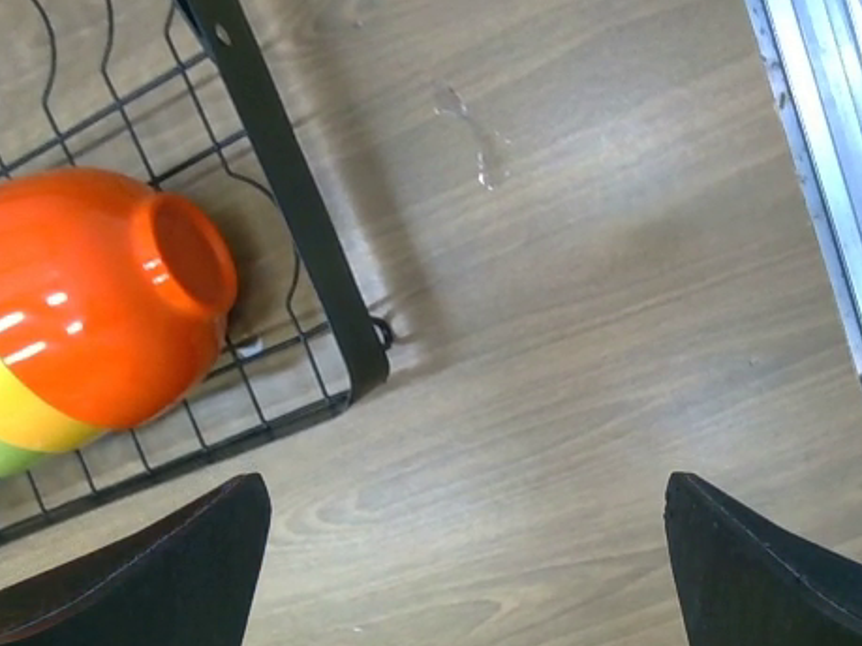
Which way is the rack at (44, 53), left or right of the gripper jaws? Tell me briefly.
Hmm, left.
Along the approach direction, how far must the gripper still advance to reach the rack at (44, 53)? A rough figure will do. Tell me briefly.
Approx. 27 centimetres.
